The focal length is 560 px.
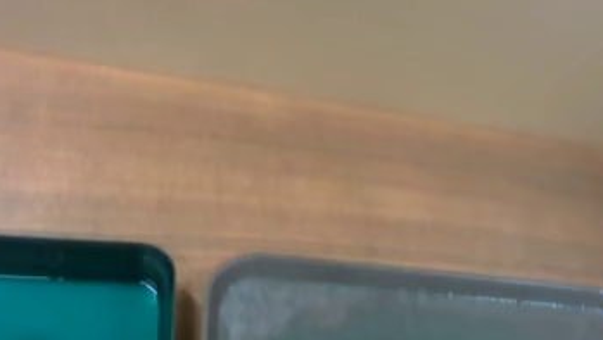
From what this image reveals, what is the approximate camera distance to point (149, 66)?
0.605 metres

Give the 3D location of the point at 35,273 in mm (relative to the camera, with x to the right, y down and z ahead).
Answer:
(-183, 72, 387)

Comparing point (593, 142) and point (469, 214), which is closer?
point (469, 214)

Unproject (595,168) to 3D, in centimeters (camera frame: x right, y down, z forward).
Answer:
(37.4, -0.2, 69.8)

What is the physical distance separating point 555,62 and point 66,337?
1.901 ft

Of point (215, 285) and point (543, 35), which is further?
point (543, 35)

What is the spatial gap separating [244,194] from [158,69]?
189 millimetres

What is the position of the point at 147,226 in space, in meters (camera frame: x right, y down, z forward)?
(-0.124, 0.047, 0.457)

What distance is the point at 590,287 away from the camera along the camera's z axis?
1.660ft

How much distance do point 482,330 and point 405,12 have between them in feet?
1.075

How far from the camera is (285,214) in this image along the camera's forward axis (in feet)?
1.654

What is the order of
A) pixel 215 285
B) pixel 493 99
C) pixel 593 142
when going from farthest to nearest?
pixel 593 142, pixel 493 99, pixel 215 285

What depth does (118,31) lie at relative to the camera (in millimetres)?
575

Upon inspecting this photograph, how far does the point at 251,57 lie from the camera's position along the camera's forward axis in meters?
0.607

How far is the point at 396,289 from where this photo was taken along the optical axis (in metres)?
0.464

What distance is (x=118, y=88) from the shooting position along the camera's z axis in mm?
578

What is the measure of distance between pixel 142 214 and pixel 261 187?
0.113 m

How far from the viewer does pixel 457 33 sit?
0.609 metres

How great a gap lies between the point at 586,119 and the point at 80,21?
605 millimetres

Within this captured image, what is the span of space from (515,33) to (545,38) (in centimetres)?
3.7

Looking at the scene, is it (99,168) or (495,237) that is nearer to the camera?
(99,168)

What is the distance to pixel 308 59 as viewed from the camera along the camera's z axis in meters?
0.615

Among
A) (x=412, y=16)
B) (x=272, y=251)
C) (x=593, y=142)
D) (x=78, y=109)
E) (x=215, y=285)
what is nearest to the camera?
(x=215, y=285)
